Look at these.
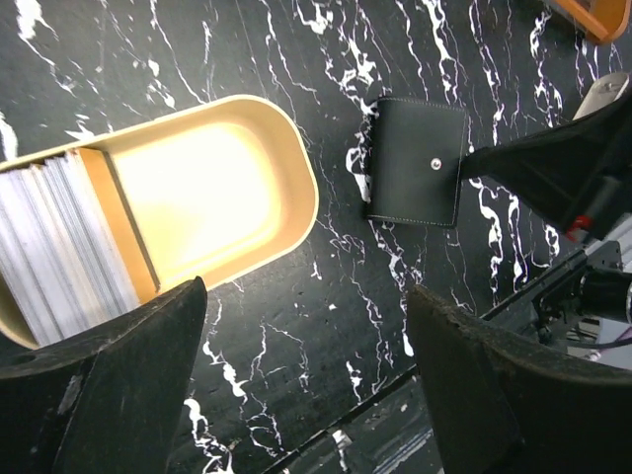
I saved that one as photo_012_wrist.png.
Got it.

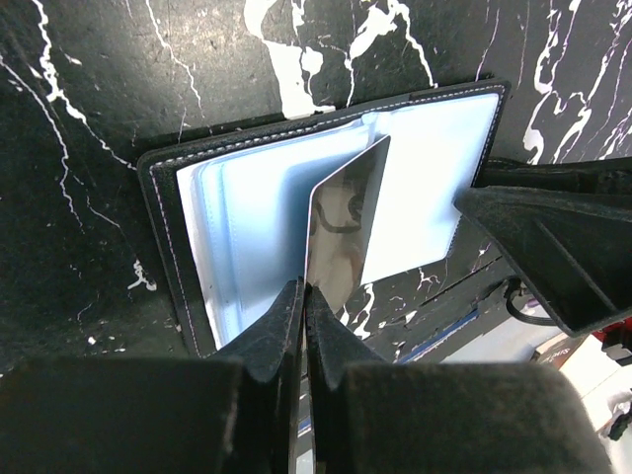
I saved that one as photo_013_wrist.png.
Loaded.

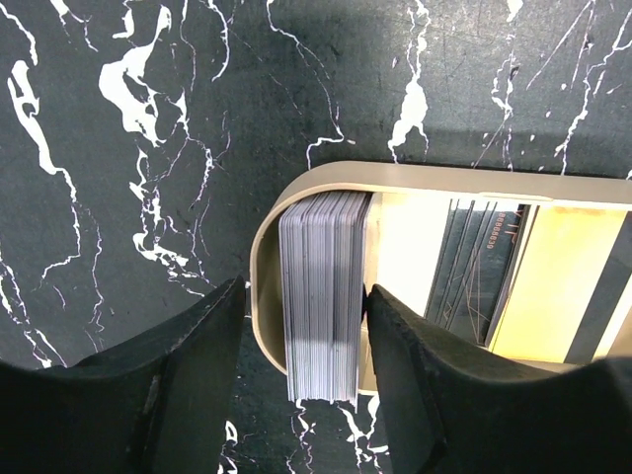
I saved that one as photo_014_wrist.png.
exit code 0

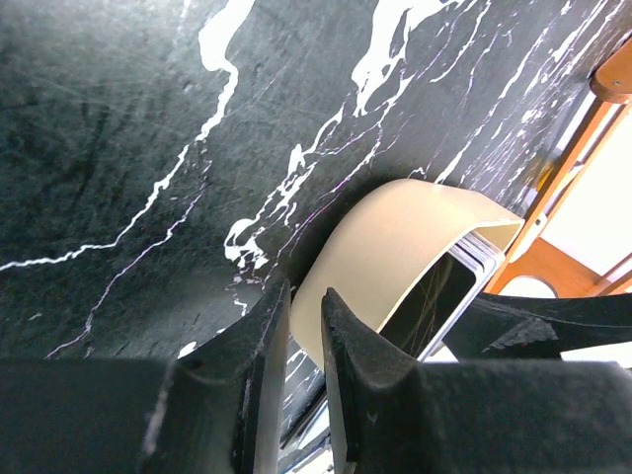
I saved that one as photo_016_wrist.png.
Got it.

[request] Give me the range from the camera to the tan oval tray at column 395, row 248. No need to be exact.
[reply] 0.14m.
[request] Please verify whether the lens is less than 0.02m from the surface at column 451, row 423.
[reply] No.
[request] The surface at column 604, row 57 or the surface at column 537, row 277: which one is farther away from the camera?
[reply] The surface at column 537, row 277.
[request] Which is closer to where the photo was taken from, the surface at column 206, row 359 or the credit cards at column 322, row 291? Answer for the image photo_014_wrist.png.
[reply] The surface at column 206, row 359.
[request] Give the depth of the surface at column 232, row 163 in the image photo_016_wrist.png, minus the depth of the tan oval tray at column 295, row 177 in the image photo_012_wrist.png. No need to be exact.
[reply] -0.17m.
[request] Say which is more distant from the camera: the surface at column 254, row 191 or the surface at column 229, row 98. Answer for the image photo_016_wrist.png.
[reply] The surface at column 254, row 191.
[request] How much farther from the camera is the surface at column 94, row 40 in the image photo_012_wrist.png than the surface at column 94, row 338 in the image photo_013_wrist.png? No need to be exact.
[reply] 0.09m.
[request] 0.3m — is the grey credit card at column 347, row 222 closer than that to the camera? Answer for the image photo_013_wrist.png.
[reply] Yes.
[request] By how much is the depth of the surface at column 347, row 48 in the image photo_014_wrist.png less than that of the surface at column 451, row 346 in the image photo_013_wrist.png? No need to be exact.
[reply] 0.21m.
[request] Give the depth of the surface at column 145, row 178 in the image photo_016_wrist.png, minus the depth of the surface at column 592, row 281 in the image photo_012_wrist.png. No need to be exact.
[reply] -0.40m.
